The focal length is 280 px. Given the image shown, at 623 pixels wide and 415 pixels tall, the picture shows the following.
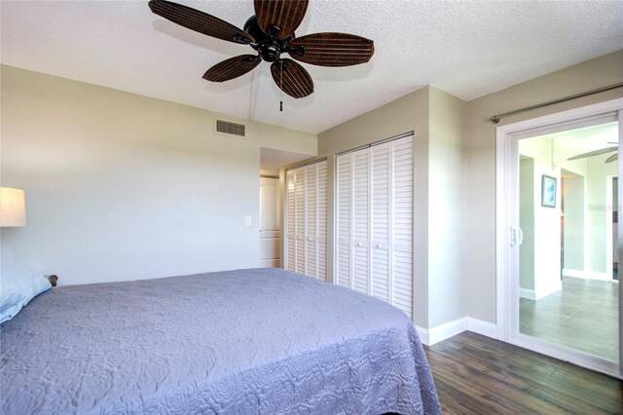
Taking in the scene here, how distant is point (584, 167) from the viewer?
238 centimetres

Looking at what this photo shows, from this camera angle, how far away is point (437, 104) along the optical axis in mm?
2734

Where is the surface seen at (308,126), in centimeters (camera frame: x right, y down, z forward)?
(-5, -112, 383)

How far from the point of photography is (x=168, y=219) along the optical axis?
2.94 m

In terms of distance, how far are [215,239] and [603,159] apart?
145 inches

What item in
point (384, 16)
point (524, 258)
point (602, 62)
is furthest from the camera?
point (524, 258)

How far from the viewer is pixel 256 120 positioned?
3.54 meters

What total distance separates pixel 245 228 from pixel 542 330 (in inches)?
125

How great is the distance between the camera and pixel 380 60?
87.9 inches

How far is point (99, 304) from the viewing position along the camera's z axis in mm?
1464

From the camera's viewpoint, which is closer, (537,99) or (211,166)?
(537,99)

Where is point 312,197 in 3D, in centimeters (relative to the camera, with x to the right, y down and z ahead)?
(2, -16, 435)

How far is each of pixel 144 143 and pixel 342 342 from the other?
9.10 feet

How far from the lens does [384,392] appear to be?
4.14ft

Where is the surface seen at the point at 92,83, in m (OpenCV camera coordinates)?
(-2.03, -1.15, 2.59)

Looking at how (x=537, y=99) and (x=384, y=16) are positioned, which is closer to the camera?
(x=384, y=16)

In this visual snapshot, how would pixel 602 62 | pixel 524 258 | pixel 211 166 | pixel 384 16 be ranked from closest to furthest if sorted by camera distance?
pixel 384 16
pixel 602 62
pixel 524 258
pixel 211 166

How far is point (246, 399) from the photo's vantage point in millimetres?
895

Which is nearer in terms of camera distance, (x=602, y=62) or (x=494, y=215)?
(x=602, y=62)

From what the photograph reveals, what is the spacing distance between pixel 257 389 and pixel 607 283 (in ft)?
9.39

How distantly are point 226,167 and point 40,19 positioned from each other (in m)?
1.85

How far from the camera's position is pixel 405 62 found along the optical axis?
89.3 inches

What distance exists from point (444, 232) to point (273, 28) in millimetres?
2355
